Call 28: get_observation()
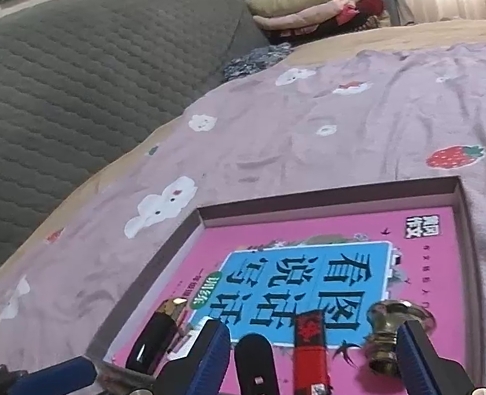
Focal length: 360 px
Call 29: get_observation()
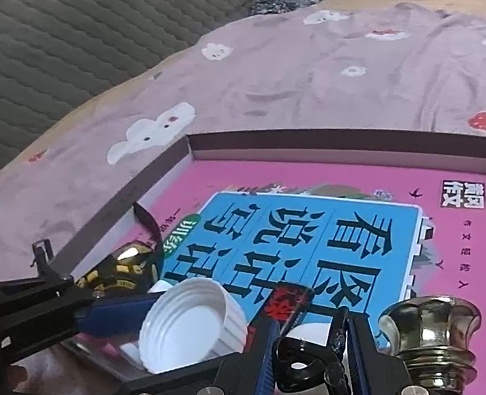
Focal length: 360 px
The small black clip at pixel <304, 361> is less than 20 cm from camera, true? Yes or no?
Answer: Yes
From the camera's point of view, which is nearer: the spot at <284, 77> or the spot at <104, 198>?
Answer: The spot at <104, 198>
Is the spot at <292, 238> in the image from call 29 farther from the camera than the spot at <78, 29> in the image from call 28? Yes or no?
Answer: No
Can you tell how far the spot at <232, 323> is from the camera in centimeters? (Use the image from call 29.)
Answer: 13.5 cm
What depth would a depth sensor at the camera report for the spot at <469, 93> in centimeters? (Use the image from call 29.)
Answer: 34.2 cm
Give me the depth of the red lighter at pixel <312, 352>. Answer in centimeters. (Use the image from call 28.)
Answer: 21.0 cm
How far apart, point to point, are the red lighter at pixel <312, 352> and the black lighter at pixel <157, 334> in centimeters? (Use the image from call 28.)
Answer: 13.5 cm
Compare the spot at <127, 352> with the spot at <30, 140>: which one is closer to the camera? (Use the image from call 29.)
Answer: The spot at <127, 352>
